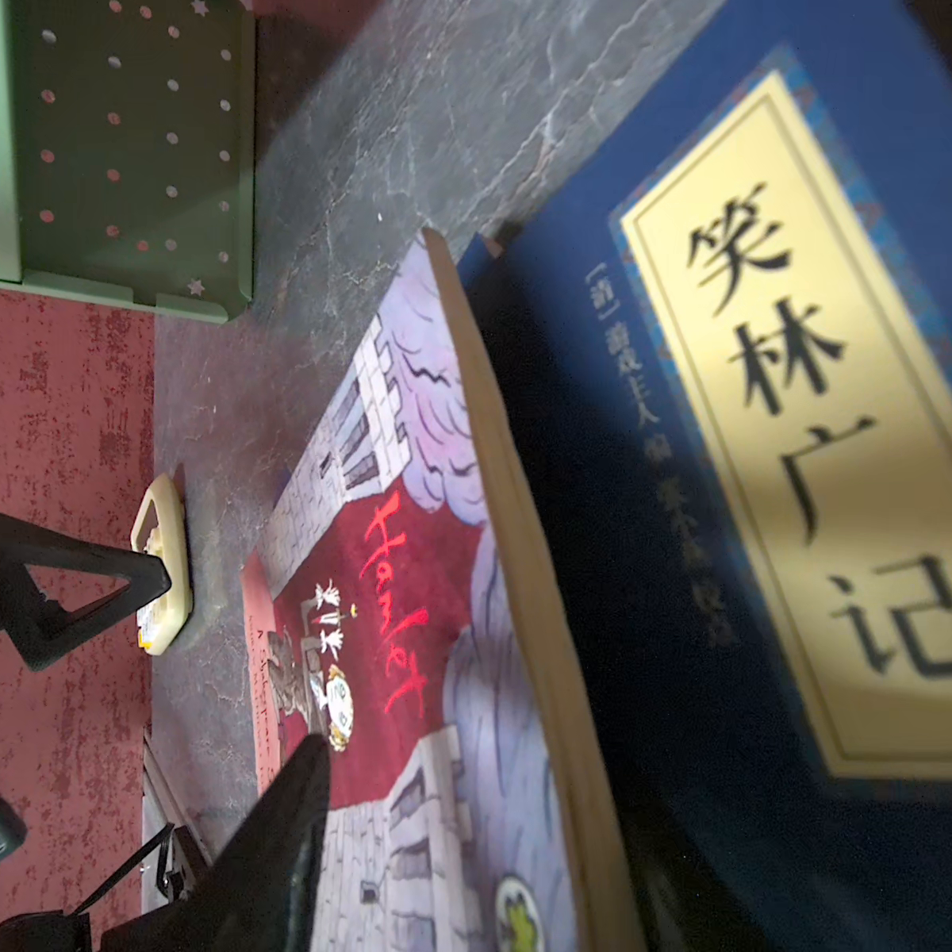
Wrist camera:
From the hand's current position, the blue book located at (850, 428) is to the right.
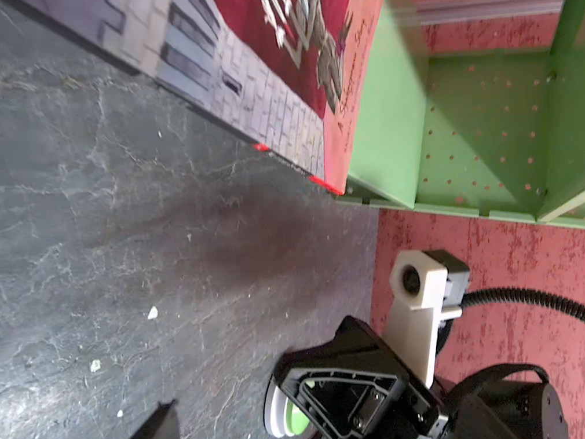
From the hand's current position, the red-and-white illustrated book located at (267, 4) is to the left.
